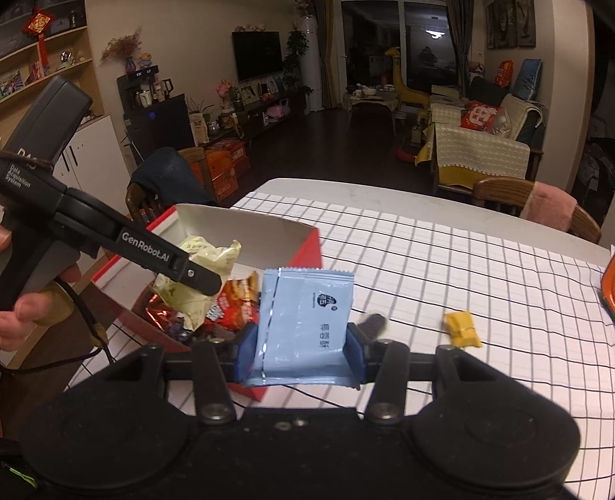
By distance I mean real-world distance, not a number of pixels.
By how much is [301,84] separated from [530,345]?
4825mm

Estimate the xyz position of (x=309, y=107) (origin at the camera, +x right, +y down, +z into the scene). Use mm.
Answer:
(123, -2522, 4198)

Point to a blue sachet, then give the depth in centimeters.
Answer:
[306, 327], 12.5 centimeters

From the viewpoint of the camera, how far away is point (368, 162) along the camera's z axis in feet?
8.252

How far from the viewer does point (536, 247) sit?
445 mm

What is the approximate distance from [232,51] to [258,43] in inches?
21.91

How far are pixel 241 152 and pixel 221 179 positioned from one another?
1.557 ft

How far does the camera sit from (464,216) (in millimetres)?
544

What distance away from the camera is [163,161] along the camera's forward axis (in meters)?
0.907

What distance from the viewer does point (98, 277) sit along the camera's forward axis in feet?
1.127

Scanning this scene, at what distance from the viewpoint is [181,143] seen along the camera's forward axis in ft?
6.988

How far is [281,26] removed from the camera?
3279 millimetres

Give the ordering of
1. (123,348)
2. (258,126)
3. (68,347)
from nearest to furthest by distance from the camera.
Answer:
(123,348) < (68,347) < (258,126)

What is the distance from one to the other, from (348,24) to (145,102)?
3.796 meters

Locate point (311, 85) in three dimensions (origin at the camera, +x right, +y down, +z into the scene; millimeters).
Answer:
(167, -2890, 4033)

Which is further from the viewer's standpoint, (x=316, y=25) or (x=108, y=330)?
(x=316, y=25)

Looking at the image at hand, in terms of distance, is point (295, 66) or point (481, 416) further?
point (295, 66)

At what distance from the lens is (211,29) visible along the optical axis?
226.9 cm

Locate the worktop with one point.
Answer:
[481, 269]
